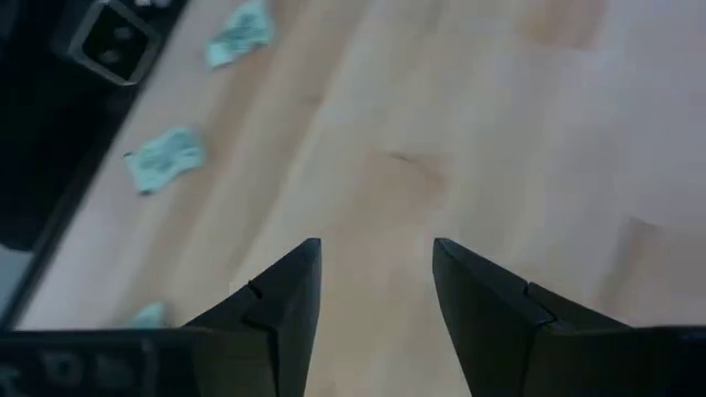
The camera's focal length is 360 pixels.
[request] am i left of the pale green packet @ (170,154)
[reply] no
[request] remaining TCP advance to the pale green packet @ (170,154), in cm?
[reply] 13.8 centimetres
